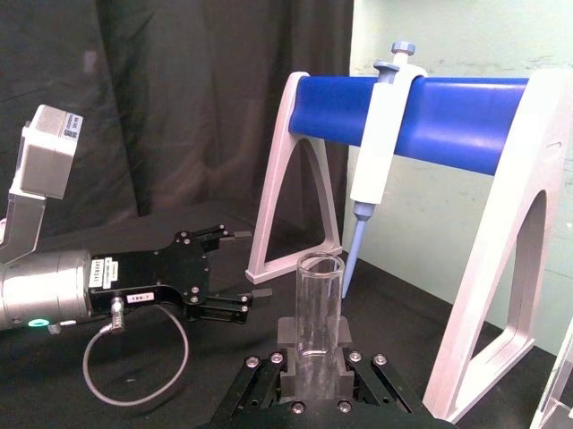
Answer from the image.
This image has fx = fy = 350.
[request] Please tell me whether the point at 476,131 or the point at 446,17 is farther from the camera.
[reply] the point at 446,17
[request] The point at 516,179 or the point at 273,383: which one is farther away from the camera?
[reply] the point at 516,179
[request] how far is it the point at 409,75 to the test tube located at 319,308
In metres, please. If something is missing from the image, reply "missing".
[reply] approx. 0.240 meters
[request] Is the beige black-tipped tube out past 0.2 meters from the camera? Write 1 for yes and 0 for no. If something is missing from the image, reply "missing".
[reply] missing
